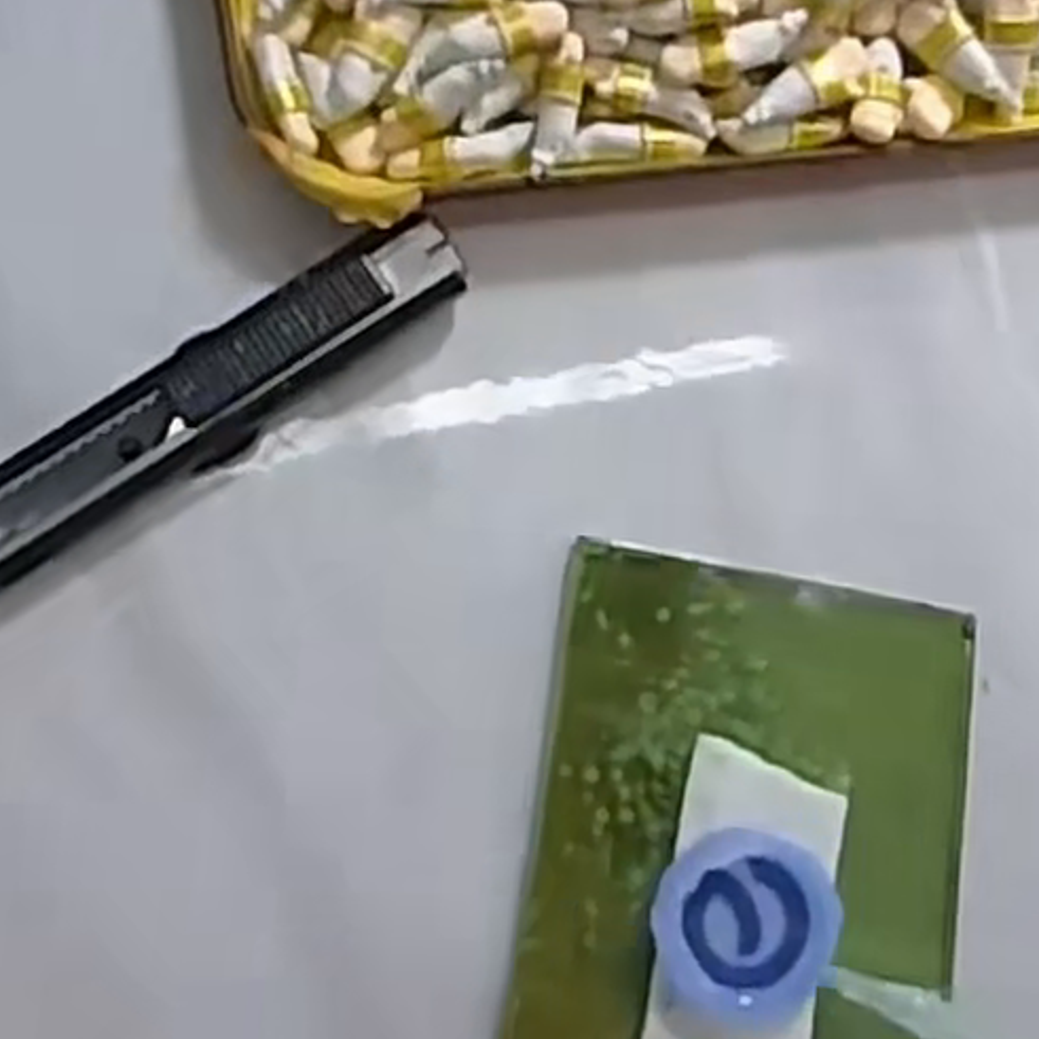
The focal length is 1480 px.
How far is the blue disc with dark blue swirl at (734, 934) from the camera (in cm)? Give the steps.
Endpoints: (733, 828), (734, 1038)
True size ≈ 3.1 cm
Size in the image = √((734 − 733)² + (1038 − 828)²) = 210 px
Depth = focal length × true size ÷ size in the image = 1480 × 3.1 ÷ 210 = 21.8 cm
